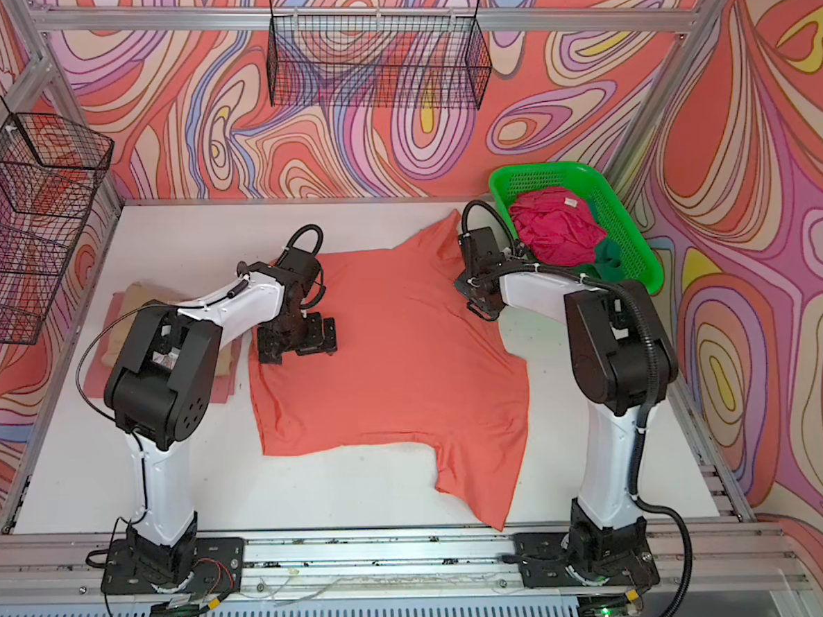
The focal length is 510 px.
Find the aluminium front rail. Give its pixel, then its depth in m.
(692, 560), 0.704 m
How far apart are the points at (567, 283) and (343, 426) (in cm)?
45.1
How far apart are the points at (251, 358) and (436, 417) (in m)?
0.353
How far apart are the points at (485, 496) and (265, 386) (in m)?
0.409
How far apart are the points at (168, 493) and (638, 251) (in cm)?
97.4
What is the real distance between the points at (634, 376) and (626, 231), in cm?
62.6
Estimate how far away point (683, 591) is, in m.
0.700
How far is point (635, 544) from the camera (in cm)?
65.9
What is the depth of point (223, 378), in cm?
92.2
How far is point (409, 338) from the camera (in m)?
0.992
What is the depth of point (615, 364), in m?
0.554
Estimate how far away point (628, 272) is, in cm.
106.0
